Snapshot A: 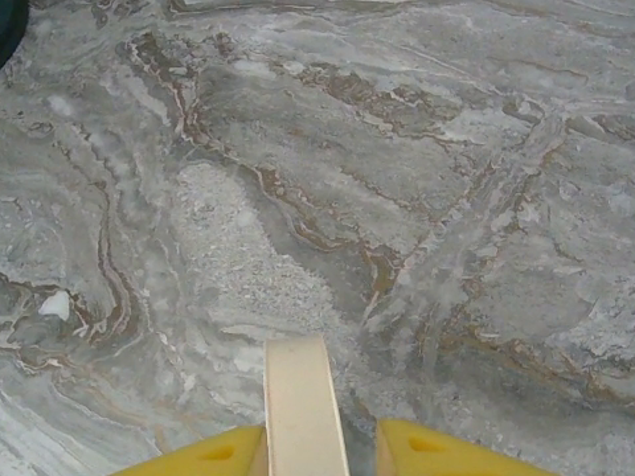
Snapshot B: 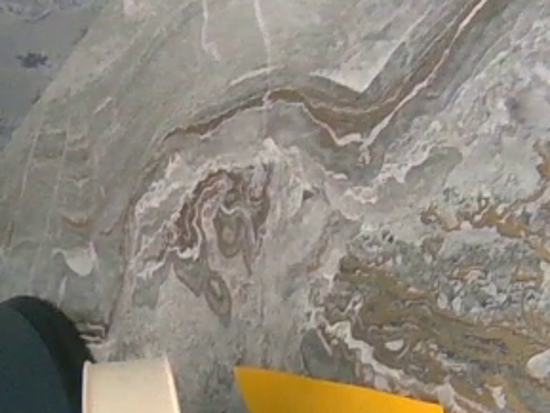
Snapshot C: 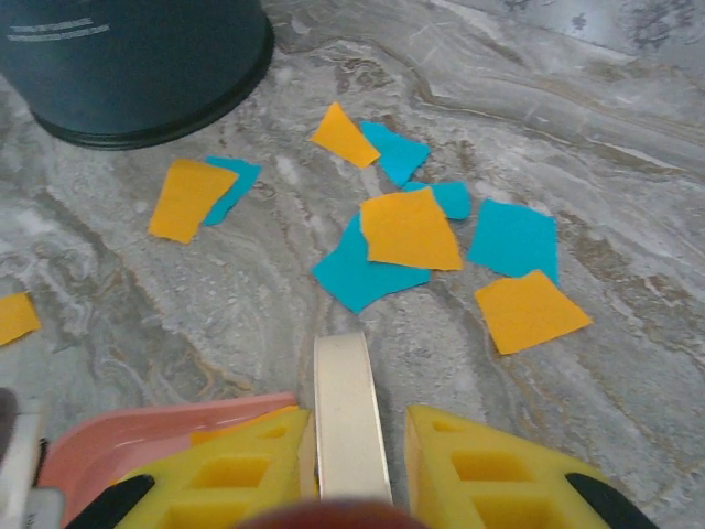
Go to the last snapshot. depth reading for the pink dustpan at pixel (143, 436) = 0.24 m
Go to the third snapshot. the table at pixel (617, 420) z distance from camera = 0.23 m
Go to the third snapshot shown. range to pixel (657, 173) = 0.31 m
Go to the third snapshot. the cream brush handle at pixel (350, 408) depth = 0.15 m
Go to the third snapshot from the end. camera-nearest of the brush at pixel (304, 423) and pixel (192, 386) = The brush at pixel (304, 423)
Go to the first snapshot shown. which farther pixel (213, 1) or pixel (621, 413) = Pixel (213, 1)
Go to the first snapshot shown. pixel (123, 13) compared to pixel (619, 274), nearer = Pixel (619, 274)
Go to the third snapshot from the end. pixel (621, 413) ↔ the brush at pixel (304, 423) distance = 0.17 m
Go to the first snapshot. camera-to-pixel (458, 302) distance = 0.28 m
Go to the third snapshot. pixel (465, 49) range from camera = 0.39 m
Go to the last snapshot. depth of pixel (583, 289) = 0.27 m
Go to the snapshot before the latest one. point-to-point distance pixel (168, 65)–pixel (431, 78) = 0.12 m
